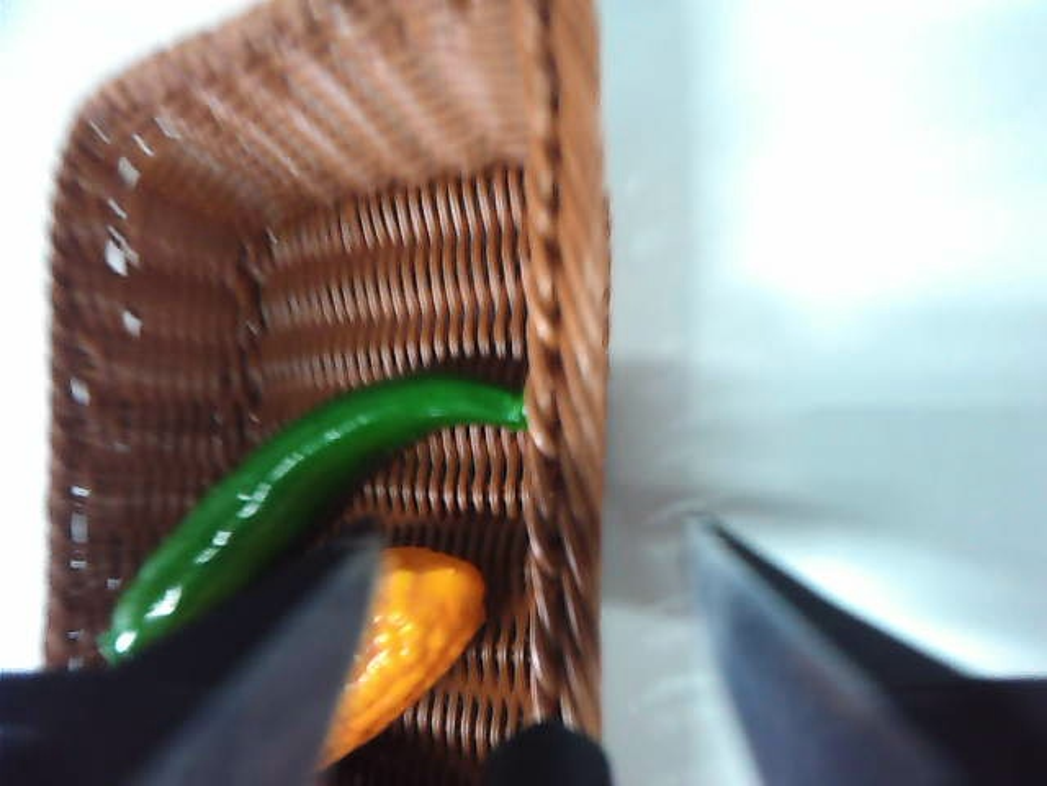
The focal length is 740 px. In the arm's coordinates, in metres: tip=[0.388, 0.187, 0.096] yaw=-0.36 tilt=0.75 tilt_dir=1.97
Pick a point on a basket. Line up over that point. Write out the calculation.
Basket: pixel (328, 248)
Where the gripper would land: (535, 533)
Offset right in the image: about -0.121 m
Offset up in the image: about 0.092 m
Image right, in the arm's axes = (cos(yaw), sin(yaw)) = (cos(-0.36), sin(-0.36)) = (0.936, -0.352)
Image up, in the arm's axes = (-sin(yaw), cos(yaw)) = (0.352, 0.936)
Move = offset right * image right + offset up * image up = -0.121 * (0.936, -0.352) + 0.092 * (0.352, 0.936) = (-0.081, 0.129) m
Goal = tip + move = (0.388, 0.187) + (-0.081, 0.129) = (0.307, 0.316) m
Distance to move = sqrt((-0.081)^2 + 0.129^2) = 0.152 m
Already lined up (within 0.02 m)? 0.152 >= 0.02, so no
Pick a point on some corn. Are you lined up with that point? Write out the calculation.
Corn: pixel (401, 639)
Where the gripper would land: (535, 533)
Offset right in the image: about 0.011 m (measured parallel to the ground, though from here the point appears left of the landing spot)
Offset up in the image: about -0.011 m
Image right, in the arm's axes = (cos(yaw), sin(yaw)) = (cos(-0.36), sin(-0.36)) = (0.936, -0.352)
Image up, in the arm's axes = (-sin(yaw), cos(yaw)) = (0.352, 0.936)
Move = offset right * image right + offset up * image up = 0.011 * (0.936, -0.352) + (-0.011) * (0.352, 0.936) = (0.006, -0.014) m
Goal = tip + move = (0.388, 0.187) + (0.006, -0.014) = (0.394, 0.173) m
Distance to move = sqrt(0.006^2 + (-0.014)^2) = 0.015 m
Lined up (within 0.02 m)? 0.015 < 0.02, so yes
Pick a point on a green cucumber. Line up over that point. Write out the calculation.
Green cucumber: pixel (293, 490)
Where the gripper would land: (535, 533)
Offset right in the image: about -0.107 m
Offset up in the image: about 0.008 m
Image right, in the arm's axes = (cos(yaw), sin(yaw)) = (cos(-0.36), sin(-0.36)) = (0.936, -0.352)
Image up, in the arm's axes = (-sin(yaw), cos(yaw)) = (0.352, 0.936)
Move = offset right * image right + offset up * image up = -0.107 * (0.936, -0.352) + 0.008 * (0.352, 0.936) = (-0.097, 0.045) m
Goal = tip + move = (0.388, 0.187) + (-0.097, 0.045) = (0.291, 0.232) m
Distance to move = sqrt((-0.097)^2 + 0.045^2) = 0.107 m
Already lined up (within 0.02 m)? 0.107 >= 0.02, so no
